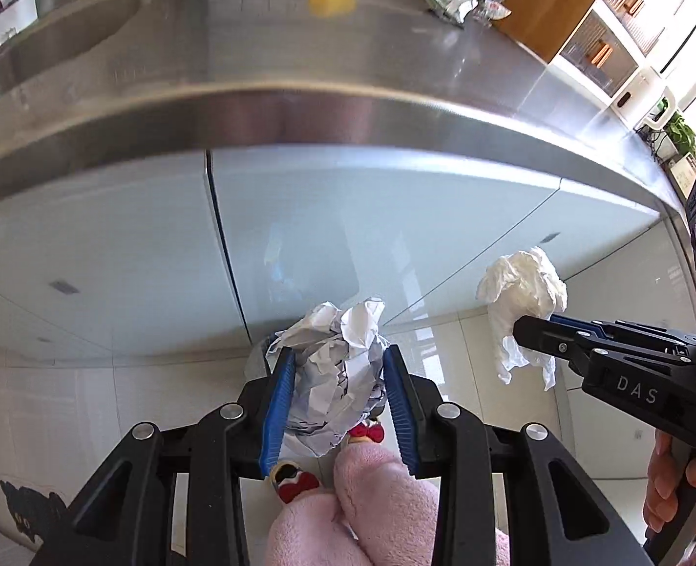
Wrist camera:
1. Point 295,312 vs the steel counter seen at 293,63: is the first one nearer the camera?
no
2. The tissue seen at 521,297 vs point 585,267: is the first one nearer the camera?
yes
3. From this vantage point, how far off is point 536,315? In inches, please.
5.9 in from the camera.
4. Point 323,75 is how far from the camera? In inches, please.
I'd estimate 4.8 in.
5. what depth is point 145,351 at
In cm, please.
Looks like 64.2 cm.
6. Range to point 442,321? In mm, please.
Close to 1034 mm.
